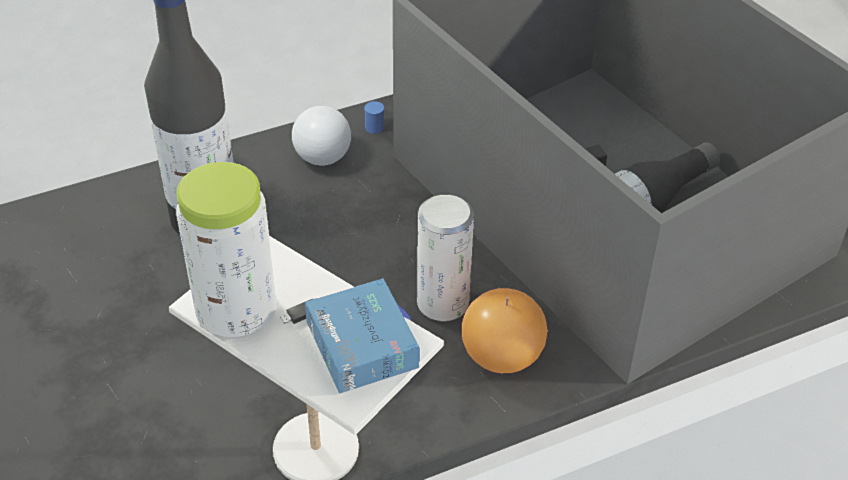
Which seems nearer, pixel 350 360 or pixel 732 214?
pixel 350 360

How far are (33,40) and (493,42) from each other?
1942 millimetres

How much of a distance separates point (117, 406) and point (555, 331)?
0.43 meters

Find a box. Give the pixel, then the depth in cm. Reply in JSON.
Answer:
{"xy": [362, 335], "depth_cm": 96.7}

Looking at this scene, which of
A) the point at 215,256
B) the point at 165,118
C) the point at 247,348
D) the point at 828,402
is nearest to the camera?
the point at 828,402

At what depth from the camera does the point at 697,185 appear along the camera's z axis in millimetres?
1390

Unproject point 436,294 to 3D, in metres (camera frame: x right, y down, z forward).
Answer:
(0.012, 0.054, 1.218)

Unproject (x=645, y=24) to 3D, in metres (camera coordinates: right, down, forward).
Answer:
(0.253, -0.246, 1.411)

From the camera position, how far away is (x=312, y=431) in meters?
1.11

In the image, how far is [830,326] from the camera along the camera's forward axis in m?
2.41

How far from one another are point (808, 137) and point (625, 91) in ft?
1.31

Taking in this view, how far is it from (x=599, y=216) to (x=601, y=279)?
0.238 ft

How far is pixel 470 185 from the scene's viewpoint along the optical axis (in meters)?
1.30

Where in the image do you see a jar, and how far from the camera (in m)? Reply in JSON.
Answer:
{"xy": [226, 248], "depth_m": 0.919}

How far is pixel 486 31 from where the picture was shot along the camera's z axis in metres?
1.37

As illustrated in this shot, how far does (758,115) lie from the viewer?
4.323ft

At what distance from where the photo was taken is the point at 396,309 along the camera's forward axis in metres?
0.99

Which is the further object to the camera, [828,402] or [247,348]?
[247,348]

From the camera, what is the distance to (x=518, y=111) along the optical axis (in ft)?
3.79
